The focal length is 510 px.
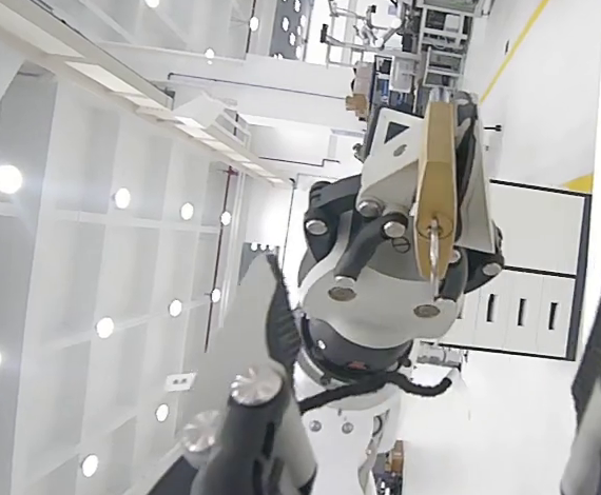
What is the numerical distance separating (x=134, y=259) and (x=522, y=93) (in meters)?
4.68

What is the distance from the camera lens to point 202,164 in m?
7.24

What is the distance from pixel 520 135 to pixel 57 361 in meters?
4.74

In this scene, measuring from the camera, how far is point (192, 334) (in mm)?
7262

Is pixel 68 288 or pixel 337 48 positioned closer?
pixel 68 288

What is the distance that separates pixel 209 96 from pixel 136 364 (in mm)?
3241

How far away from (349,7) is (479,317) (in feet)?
17.84

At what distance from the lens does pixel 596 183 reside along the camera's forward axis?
1.441 ft

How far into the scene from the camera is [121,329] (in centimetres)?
616.8

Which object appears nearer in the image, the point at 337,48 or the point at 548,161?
the point at 548,161

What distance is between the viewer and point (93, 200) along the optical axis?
18.463 feet

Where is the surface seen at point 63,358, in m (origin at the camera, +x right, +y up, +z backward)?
(-2.257, -1.075, -5.409)

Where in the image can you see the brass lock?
(434, 185)

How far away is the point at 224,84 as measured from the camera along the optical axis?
5.94 m

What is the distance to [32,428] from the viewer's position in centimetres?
512.4

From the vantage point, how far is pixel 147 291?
6523 millimetres

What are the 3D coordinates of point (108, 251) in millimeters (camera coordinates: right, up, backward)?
(-1985, -26, -5864)
